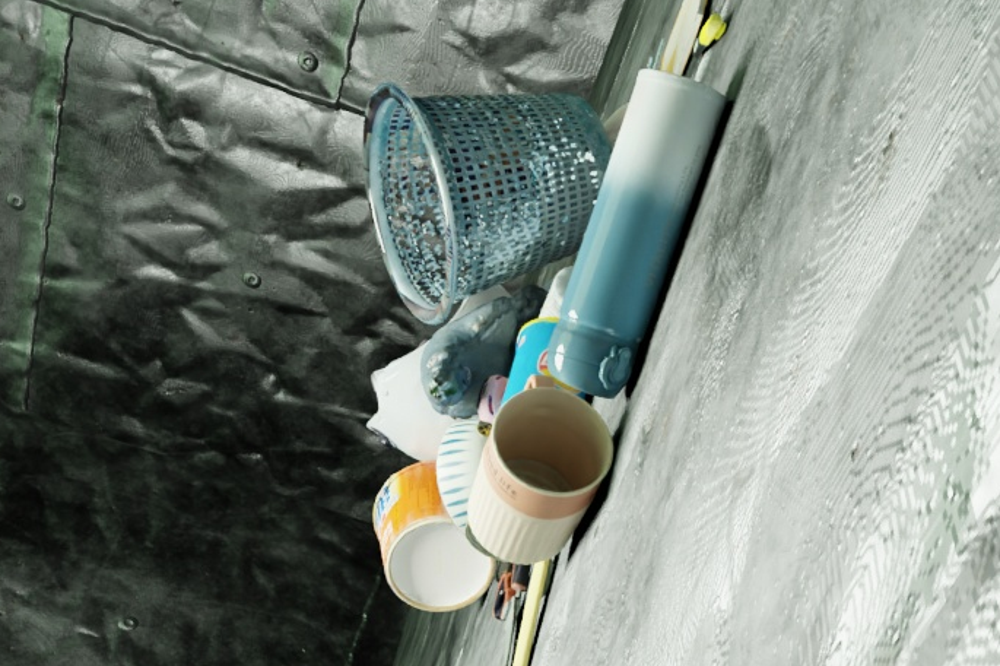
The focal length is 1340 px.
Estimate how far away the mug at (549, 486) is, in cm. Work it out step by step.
Opposite edges: (570, 392), (506, 563)
True span across the line of sight: about 12.6 cm
Span in pixels = sqrt((570 - 506)^2 + (563 - 392)^2) = 183 px
Distance from the camera = focal length * true span / span in pixels = 1340 * 12.6 / 183 = 92.3 cm
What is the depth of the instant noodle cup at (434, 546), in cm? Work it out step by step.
Opposite edges: (391, 475), (471, 605)
True span across the line of sight: about 17.0 cm
Span in pixels = sqrt((471 - 391)^2 + (605 - 475)^2) = 153 px
Distance from the camera = focal length * true span / span in pixels = 1340 * 17.0 / 153 = 148.9 cm
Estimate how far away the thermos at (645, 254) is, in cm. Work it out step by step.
Opposite edges: (685, 76), (577, 389)
True span across the line of sight: about 22.6 cm
Span in pixels = sqrt((685 - 577)^2 + (389 - 76)^2) = 331 px
Distance from the camera = focal length * true span / span in pixels = 1340 * 22.6 / 331 = 91.5 cm
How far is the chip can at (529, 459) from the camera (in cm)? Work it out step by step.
Opposite edges: (549, 321), (486, 554)
True span across the line of sight: about 20.0 cm
Span in pixels = sqrt((549 - 486)^2 + (554 - 321)^2) = 241 px
Distance from the camera = focal length * true span / span in pixels = 1340 * 20.0 / 241 = 111.2 cm
